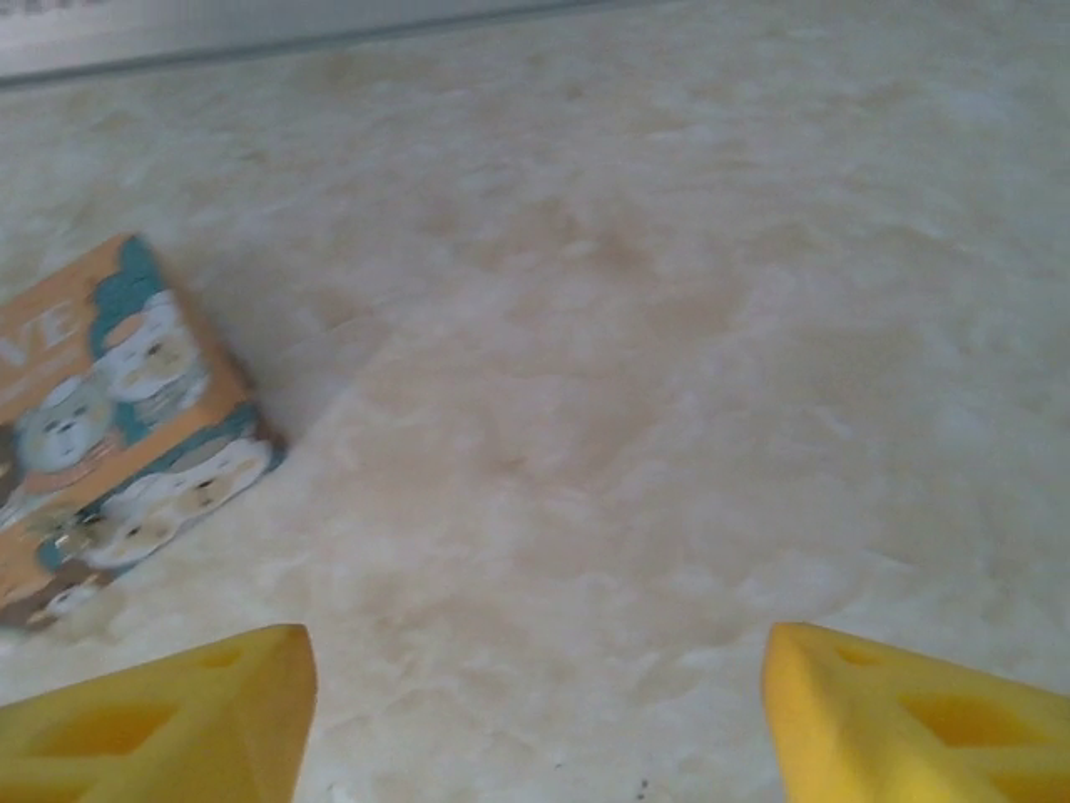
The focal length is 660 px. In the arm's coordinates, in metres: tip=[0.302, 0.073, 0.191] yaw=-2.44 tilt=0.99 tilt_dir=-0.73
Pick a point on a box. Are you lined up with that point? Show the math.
Box: at (131, 422)
Where the gripper would land if lowered vertically: (635, 735)
Offset right in the picture ≈ -0.195 m
Offset up in the picture ≈ 0.115 m
Picture right, in the arm's axes = (cos(yaw), sin(yaw)) = (cos(-2.44), sin(-2.44)) = (-0.764, -0.645)
Picture up, in the arm's axes = (-sin(yaw), cos(yaw)) = (0.645, -0.764)
Move = offset right × picture right + offset up × picture up = -0.195 × (-0.764, -0.645) + 0.115 × (0.645, -0.764) = (0.223, 0.038) m
Target = tip + move = (0.302, 0.073) + (0.223, 0.038) = (0.525, 0.111) m
Length of the move = √(0.223² + 0.038²) = 0.226 m
Lined up (within 0.02 m)? 0.226 ≥ 0.02, so no
